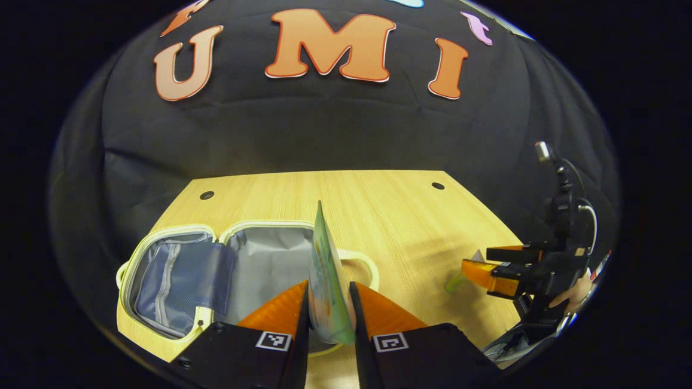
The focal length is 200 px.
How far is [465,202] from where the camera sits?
0.617 m

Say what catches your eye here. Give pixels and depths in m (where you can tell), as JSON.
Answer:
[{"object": "case", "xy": [187, 271], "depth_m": 0.250}, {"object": "table", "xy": [381, 205], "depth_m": 0.572}, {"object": "flat tube", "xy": [326, 276]}, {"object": "small tube", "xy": [453, 281], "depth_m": 0.310}]

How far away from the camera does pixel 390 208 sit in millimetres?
558

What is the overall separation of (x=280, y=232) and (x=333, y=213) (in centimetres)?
18.1

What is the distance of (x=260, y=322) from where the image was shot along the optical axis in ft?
0.234

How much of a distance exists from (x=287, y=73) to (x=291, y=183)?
426 mm

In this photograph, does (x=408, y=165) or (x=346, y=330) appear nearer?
(x=346, y=330)

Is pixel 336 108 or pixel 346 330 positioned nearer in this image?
pixel 346 330

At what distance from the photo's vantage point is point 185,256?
0.280 m

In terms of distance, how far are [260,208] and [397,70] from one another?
639mm

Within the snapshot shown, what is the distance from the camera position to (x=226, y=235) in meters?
0.327

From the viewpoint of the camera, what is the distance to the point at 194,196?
0.539 metres

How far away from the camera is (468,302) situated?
27.8cm

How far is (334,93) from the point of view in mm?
525

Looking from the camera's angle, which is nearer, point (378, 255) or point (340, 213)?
point (378, 255)

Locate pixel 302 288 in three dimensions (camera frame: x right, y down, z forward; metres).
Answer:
(-0.031, 0.078, 0.121)

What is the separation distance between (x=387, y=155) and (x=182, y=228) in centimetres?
72.1

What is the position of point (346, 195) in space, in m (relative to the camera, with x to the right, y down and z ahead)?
(0.002, 0.004, 0.611)
